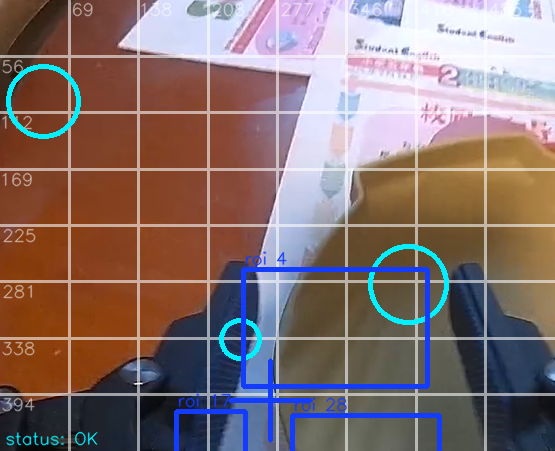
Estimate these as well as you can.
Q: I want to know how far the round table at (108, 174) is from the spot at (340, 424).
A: About 149 mm.
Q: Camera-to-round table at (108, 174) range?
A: About 214 mm.
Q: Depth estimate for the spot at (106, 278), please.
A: About 187 mm.
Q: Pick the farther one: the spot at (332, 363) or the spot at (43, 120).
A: The spot at (43, 120).
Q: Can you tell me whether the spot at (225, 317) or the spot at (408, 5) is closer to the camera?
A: The spot at (225, 317).
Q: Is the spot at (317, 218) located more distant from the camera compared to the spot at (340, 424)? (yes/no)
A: Yes.
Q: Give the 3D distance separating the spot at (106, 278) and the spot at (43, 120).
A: About 104 mm.
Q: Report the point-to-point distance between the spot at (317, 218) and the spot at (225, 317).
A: About 93 mm.
